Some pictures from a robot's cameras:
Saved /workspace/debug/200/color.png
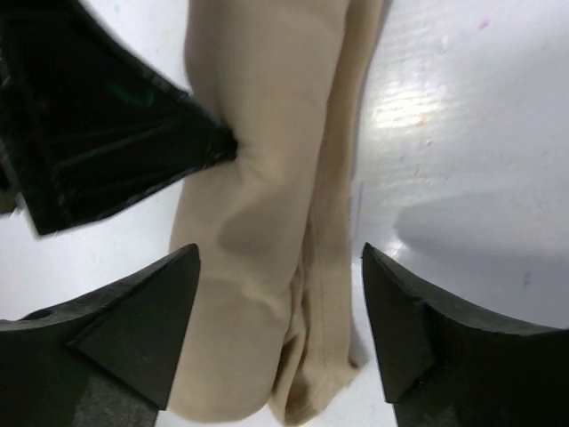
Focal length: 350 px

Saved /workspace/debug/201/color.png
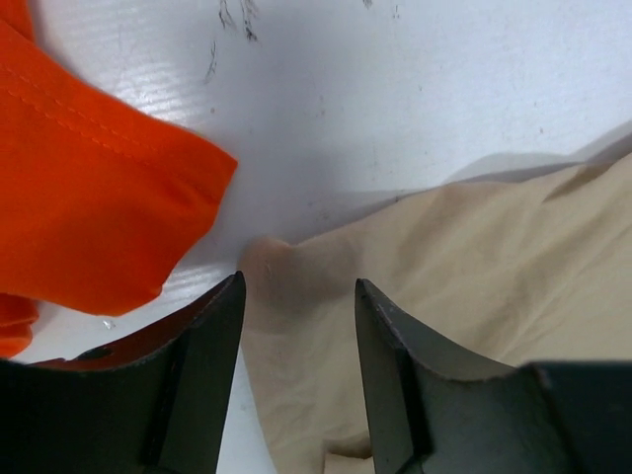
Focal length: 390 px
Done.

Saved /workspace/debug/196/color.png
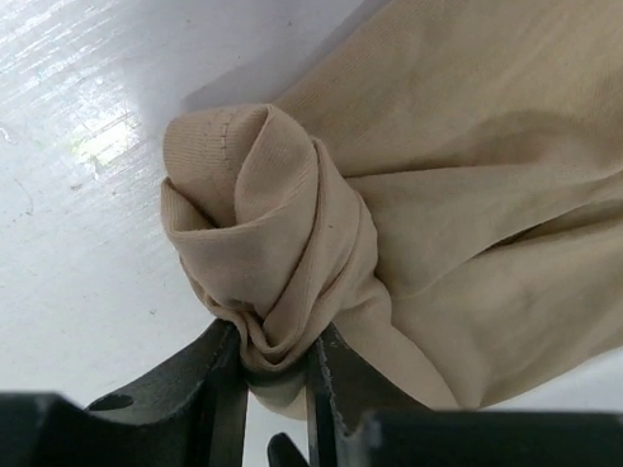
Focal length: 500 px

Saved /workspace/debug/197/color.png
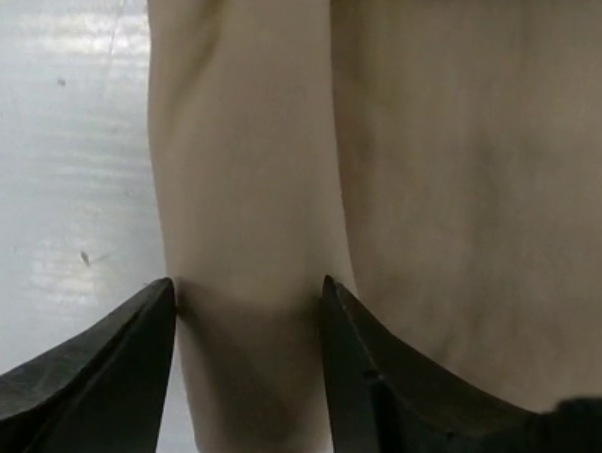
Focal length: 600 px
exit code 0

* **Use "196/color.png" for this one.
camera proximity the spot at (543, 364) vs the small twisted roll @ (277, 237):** the small twisted roll @ (277, 237)
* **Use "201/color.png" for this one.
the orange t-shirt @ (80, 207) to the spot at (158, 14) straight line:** 0.074m
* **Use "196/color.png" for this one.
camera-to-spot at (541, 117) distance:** 0.146m
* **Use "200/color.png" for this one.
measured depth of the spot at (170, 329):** 0.116m
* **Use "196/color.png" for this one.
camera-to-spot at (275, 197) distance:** 0.117m
